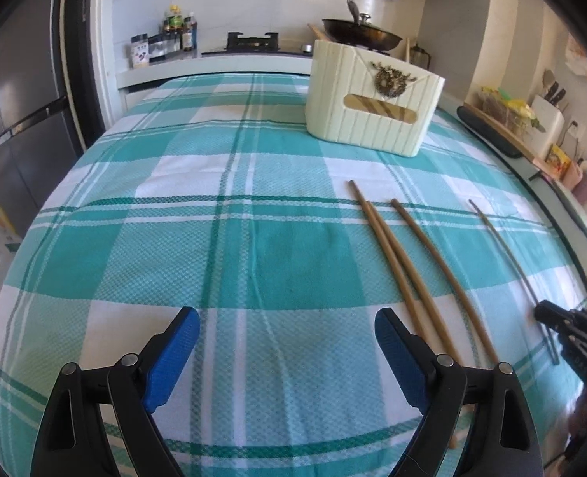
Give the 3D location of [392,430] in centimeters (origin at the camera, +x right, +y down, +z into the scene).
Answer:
(5.3, 10.0, 8.8)

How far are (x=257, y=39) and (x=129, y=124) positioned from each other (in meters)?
0.635

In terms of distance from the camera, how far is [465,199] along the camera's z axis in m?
0.248

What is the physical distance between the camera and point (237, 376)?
10.3 cm

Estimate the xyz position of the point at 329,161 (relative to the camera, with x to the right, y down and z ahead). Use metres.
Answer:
(0.039, -0.082, 0.246)

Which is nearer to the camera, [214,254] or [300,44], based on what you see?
[214,254]

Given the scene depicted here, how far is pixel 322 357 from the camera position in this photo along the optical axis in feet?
0.378

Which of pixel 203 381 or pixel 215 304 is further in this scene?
pixel 215 304

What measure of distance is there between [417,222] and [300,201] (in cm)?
10.8

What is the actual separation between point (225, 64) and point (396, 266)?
2.113 feet

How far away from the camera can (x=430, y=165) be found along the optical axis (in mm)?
290

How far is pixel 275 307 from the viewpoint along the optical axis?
0.433 ft

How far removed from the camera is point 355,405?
0.322ft

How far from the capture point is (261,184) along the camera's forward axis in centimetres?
20.4

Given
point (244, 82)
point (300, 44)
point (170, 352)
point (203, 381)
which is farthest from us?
point (300, 44)

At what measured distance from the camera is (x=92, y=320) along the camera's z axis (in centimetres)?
10.3

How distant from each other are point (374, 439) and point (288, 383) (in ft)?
0.188

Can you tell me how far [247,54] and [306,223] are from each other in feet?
2.032

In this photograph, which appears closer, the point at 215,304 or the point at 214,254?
the point at 215,304

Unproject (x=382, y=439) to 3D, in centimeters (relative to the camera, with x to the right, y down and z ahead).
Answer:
(4.7, 10.3, 8.5)

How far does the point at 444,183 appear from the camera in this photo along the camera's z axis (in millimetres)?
263

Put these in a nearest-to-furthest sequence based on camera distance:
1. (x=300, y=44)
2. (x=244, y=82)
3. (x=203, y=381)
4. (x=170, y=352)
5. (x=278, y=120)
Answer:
(x=170, y=352)
(x=203, y=381)
(x=278, y=120)
(x=244, y=82)
(x=300, y=44)

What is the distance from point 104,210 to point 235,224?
0.413 ft
